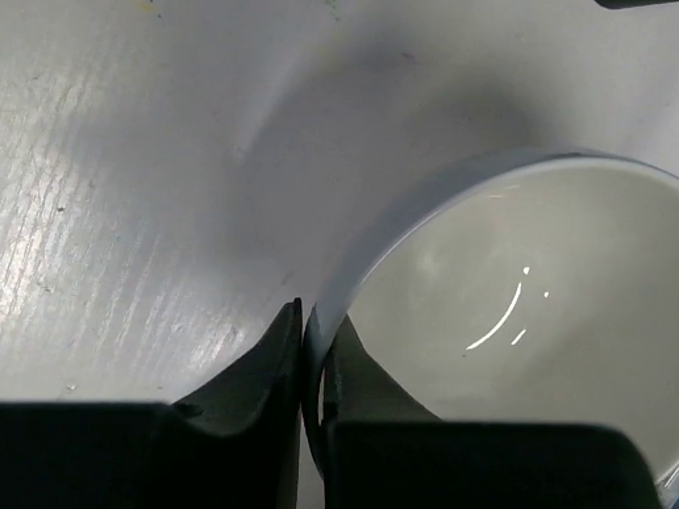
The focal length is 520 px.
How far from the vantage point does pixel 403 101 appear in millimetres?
160

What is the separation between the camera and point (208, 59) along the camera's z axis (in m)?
0.140

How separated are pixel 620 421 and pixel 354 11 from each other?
0.488ft

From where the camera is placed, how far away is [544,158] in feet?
0.371

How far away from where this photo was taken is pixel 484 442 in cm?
3.2

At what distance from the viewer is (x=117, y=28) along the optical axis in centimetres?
13.1

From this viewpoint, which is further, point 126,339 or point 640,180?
point 126,339

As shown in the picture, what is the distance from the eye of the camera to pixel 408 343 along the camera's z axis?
18.3 centimetres

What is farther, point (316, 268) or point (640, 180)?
point (316, 268)

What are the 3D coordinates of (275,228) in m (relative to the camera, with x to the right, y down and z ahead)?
(-0.020, -0.008, 0.163)

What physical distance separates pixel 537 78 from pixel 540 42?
0.036 feet

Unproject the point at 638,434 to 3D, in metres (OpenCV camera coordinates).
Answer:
(0.091, 0.055, 0.155)

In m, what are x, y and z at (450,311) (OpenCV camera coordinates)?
(0.040, 0.020, 0.184)

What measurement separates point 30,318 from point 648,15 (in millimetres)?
222

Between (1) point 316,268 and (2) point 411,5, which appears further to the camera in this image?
(1) point 316,268

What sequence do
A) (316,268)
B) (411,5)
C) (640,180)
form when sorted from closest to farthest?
(640,180)
(411,5)
(316,268)

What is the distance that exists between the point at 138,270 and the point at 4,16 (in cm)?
7.3

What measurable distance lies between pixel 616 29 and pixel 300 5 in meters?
0.109

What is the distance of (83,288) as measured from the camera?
5.99 inches

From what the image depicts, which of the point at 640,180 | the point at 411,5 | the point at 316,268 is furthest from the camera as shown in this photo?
the point at 316,268

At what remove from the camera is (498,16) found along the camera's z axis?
0.159m

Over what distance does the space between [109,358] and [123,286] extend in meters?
0.025

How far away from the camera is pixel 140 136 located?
14.2 cm
